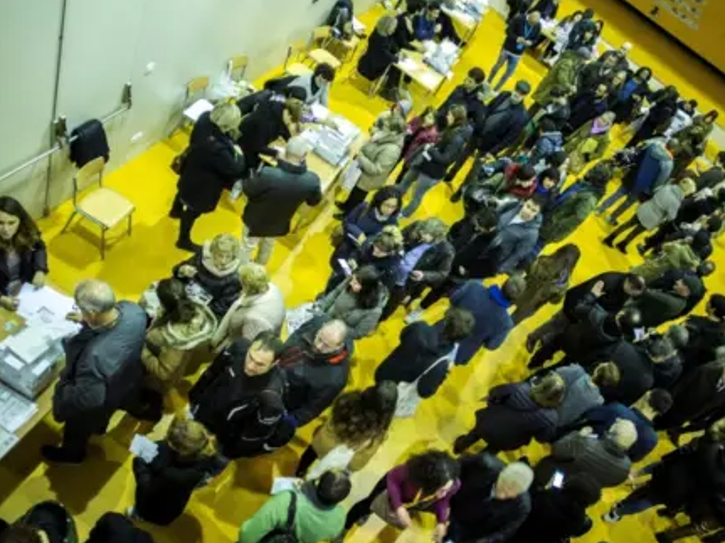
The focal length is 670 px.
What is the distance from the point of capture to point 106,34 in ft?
17.4

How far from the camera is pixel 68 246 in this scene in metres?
6.05

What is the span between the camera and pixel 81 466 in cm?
475

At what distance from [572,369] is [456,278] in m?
1.71

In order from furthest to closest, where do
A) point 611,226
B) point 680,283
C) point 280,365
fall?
point 611,226 → point 680,283 → point 280,365

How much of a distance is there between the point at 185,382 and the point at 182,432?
6.61 ft

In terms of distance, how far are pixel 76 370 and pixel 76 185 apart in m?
2.61

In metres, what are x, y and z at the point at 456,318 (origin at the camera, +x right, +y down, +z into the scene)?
(0.65, 0.33, 4.66)

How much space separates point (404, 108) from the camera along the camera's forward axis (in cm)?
780

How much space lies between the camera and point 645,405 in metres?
5.89

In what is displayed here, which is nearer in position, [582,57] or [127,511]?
[127,511]

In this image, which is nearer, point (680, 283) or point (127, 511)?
point (127, 511)

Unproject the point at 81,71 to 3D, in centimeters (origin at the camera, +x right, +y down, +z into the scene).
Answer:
(-219, -156, 529)

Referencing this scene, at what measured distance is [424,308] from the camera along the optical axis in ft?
22.9

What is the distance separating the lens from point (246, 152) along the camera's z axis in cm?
647

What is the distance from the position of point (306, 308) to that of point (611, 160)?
5.22 m

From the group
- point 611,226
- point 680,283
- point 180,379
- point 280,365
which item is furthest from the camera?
point 611,226

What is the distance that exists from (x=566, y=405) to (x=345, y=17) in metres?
6.62

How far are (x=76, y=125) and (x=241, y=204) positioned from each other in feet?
6.55

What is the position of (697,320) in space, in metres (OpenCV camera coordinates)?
(3.40, 0.50, 6.82)

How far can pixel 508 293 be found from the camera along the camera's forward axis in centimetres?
541

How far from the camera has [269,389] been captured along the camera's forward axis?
396 cm

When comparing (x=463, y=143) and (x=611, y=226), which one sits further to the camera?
(x=611, y=226)
